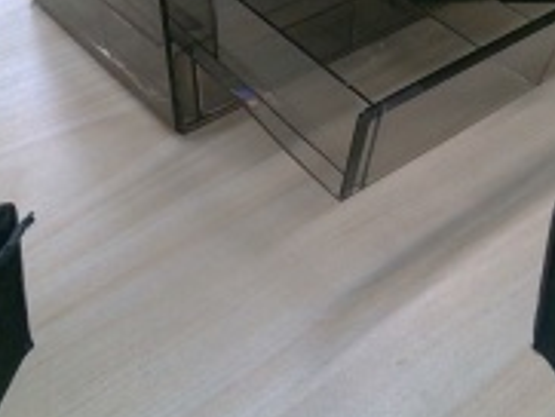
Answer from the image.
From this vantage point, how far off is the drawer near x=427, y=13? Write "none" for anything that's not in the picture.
284 mm.
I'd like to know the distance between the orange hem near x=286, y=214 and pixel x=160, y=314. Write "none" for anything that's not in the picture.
none
